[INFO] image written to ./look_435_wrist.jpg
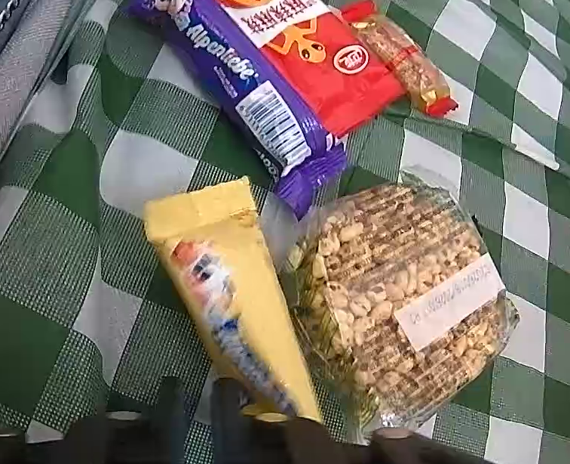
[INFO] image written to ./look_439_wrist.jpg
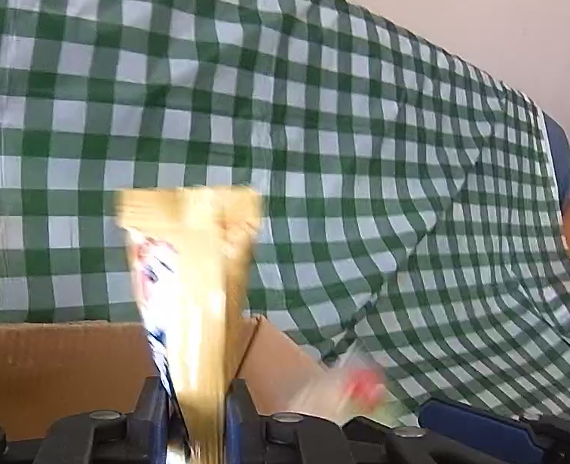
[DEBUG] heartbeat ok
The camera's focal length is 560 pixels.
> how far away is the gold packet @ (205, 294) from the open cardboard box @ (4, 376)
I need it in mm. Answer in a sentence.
A string stretched from the open cardboard box @ (4, 376) to the gold packet @ (205, 294) would measure 243 mm.
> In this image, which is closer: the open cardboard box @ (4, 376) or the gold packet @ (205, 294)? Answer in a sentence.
Of the open cardboard box @ (4, 376) and the gold packet @ (205, 294), the lower depth value goes to the gold packet.
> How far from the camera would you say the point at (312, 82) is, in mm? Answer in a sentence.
The point at (312, 82) sits 733 mm from the camera.
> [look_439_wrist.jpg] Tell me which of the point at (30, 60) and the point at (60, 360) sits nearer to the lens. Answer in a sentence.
Comparing how far the point at (30, 60) and the point at (60, 360) are from the camera, the nearer is the point at (60, 360).
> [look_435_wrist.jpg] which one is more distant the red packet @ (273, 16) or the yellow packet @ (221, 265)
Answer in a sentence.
Of the red packet @ (273, 16) and the yellow packet @ (221, 265), the more distant from the viewpoint is the red packet.
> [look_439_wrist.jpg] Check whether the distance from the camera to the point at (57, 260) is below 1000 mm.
Yes.
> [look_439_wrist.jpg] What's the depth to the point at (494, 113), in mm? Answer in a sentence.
The estimated depth of the point at (494, 113) from the camera is 1084 mm.
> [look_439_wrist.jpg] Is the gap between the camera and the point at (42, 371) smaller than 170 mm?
No.
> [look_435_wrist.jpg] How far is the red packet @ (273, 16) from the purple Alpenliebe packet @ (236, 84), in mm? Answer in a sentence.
As the crow flies, the red packet @ (273, 16) to the purple Alpenliebe packet @ (236, 84) is 59 mm.
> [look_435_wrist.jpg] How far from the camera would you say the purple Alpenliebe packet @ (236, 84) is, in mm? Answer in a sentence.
The distance from the camera to the purple Alpenliebe packet @ (236, 84) is 205 mm.
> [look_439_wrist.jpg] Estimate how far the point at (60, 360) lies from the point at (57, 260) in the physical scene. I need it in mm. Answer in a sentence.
The point at (60, 360) lies at a distance from the point at (57, 260) of about 213 mm.
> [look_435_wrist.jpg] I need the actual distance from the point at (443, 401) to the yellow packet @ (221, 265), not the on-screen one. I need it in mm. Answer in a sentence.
The segment joining the point at (443, 401) and the yellow packet @ (221, 265) has a length of 94 mm.
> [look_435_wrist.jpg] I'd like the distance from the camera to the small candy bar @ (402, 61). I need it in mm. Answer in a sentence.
The distance from the camera to the small candy bar @ (402, 61) is 260 mm.
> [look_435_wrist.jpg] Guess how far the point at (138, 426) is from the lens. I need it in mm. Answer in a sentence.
The scene depth at the point at (138, 426) is 99 mm.
